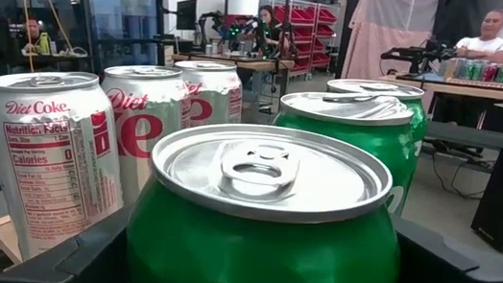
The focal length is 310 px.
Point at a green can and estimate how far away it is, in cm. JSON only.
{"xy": [263, 253], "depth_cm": 5.8}
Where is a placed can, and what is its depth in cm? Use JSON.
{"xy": [210, 77], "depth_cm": 24.8}
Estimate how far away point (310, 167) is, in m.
0.075
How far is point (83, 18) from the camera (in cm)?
395.4
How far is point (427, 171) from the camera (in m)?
2.471
